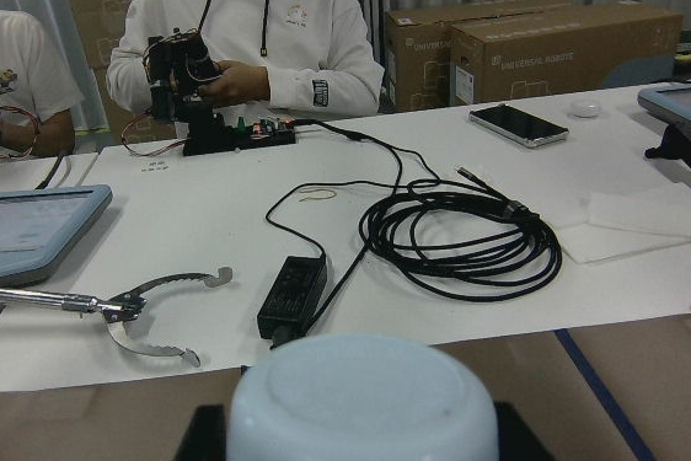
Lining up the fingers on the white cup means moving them 0.2cm to the right and 1.8cm up.
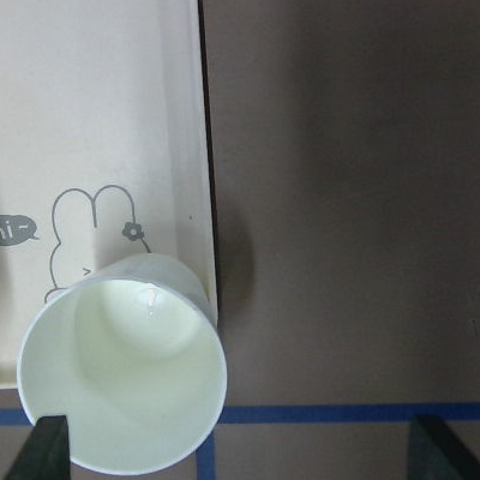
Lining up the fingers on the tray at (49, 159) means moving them 8.8cm to the left and 7.7cm up.
